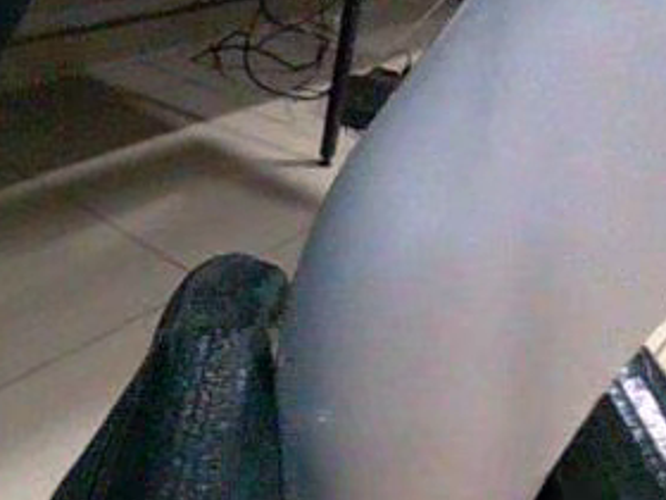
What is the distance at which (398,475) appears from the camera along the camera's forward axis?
0.210 feet

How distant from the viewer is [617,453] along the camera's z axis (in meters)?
0.064

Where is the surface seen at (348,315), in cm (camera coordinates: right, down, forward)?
(0.1, 0.4, 6.4)

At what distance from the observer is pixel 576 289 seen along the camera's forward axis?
0.060 metres

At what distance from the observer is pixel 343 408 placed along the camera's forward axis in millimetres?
65

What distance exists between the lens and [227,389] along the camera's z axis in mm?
66

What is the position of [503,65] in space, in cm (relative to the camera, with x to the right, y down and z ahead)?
(1.0, -1.2, 6.0)

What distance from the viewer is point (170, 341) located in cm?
7.1

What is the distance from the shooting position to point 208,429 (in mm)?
63

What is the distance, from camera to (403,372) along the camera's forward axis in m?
0.062

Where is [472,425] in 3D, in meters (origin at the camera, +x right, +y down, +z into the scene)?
(0.009, 0.011, 0.062)

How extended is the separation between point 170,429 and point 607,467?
28 millimetres

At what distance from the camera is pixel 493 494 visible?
64mm
